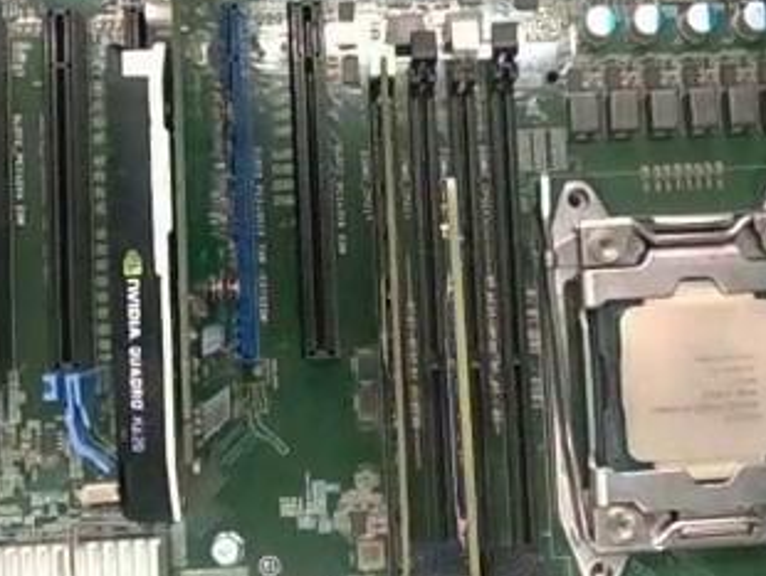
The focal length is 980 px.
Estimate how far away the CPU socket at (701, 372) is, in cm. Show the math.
Actual size ≈ 8.2 cm
Opposite edges: (690, 215), (713, 543)
Apparent size = √((713 - 690)² + (543 - 215)²) = 329 px
Depth = focal length × actual size / apparent size = 980 × 8.2 / 329 = 24.4 cm
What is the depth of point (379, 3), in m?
0.256
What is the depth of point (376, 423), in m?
0.247
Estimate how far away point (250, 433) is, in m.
0.246
